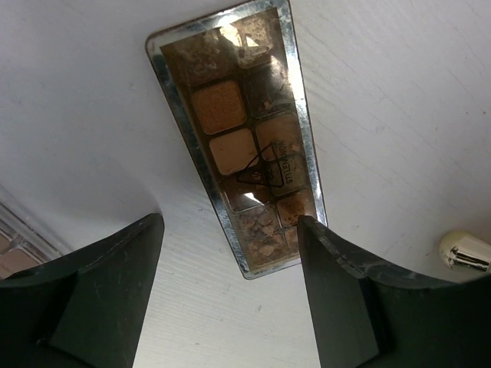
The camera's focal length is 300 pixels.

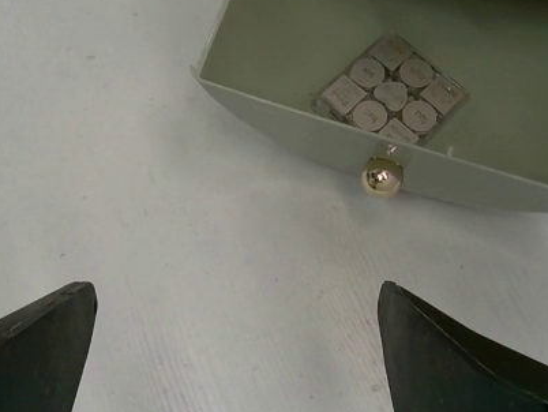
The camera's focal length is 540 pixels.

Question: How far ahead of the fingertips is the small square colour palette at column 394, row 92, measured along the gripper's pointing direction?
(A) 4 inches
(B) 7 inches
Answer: (B) 7 inches

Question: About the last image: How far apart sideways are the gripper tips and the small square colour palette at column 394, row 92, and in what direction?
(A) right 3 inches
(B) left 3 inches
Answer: (A) right 3 inches

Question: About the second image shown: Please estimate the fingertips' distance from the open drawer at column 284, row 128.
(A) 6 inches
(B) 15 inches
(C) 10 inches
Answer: (A) 6 inches

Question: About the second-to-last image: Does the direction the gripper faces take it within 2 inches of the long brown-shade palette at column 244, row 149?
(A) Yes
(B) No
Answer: (A) Yes

